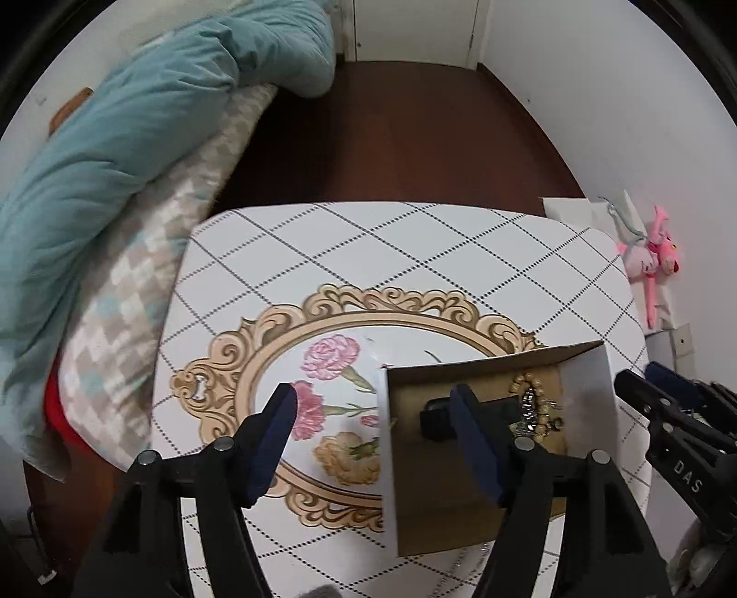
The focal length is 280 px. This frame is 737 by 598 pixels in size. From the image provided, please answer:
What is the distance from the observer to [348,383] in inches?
8.95

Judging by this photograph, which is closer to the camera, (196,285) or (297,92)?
(196,285)

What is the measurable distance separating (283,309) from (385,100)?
1.401m

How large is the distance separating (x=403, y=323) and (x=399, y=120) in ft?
3.978

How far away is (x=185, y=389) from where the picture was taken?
22.2cm

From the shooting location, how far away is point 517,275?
263mm

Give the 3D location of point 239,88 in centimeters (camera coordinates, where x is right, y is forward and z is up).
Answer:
(-29.1, 42.6, 49.7)

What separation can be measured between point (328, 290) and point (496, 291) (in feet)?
0.530

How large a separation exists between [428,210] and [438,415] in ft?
0.689

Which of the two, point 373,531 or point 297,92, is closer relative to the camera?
point 373,531

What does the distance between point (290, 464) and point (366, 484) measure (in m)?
0.064

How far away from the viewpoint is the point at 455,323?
0.245 m

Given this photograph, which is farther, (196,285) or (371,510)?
(196,285)

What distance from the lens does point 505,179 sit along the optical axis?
0.944 m

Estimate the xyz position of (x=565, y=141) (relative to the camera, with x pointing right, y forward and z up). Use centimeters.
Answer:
(83.3, 83.1, 73.5)

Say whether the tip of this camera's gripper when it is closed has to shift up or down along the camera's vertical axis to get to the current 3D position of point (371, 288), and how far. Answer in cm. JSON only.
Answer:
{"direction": "up", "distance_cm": 5.7}

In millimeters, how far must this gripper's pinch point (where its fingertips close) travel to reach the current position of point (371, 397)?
99

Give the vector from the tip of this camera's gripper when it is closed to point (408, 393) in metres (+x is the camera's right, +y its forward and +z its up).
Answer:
(0.030, 0.091, -0.030)

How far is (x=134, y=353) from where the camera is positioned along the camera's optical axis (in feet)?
0.762

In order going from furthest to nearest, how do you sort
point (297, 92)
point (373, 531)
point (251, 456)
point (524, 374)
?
point (297, 92)
point (524, 374)
point (373, 531)
point (251, 456)

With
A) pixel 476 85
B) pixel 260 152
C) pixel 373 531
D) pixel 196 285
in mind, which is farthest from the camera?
pixel 476 85

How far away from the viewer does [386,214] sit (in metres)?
0.288

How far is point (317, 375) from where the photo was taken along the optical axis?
0.230m

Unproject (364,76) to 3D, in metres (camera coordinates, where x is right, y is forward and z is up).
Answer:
(-0.043, 1.277, 1.448)

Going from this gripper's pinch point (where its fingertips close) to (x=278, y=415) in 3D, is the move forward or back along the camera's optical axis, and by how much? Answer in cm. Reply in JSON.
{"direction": "back", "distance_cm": 3.6}

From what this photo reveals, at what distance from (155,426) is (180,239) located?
0.227 m

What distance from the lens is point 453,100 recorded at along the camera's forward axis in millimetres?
1166
